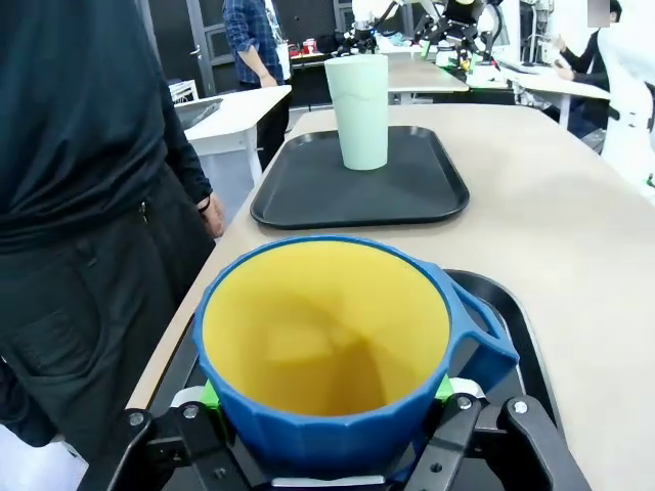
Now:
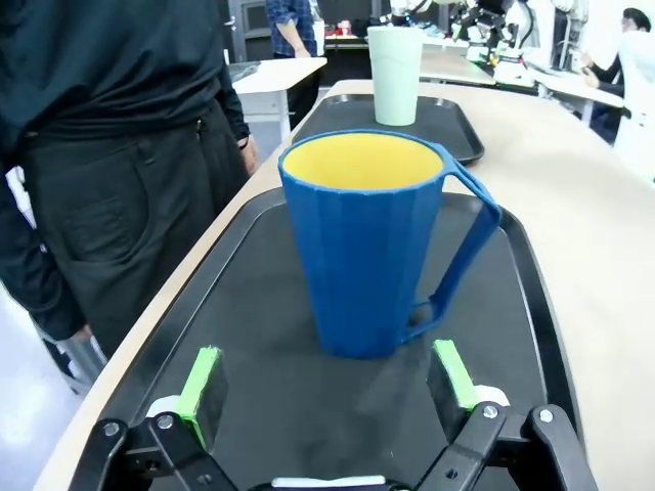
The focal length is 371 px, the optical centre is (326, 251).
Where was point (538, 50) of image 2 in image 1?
[508, 47]
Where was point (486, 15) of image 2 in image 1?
[456, 26]
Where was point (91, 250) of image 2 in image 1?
[48, 364]
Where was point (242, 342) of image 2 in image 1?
out of view
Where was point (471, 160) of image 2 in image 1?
[455, 212]
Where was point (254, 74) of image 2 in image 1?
[216, 112]
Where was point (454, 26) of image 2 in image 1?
[422, 41]
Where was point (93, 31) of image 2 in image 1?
[0, 128]
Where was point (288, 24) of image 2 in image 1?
[249, 51]
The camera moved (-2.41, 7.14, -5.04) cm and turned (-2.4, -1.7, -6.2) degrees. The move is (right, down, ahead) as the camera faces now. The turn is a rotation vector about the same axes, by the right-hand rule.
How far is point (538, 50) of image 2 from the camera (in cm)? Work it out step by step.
In image 1: (508, 47)
Lens distortion: too large to triangulate
Estimated depth ~ 254.3 cm
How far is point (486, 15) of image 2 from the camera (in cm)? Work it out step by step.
In image 1: (456, 26)
Lens distortion: too large to triangulate
Estimated depth ~ 62.3 cm
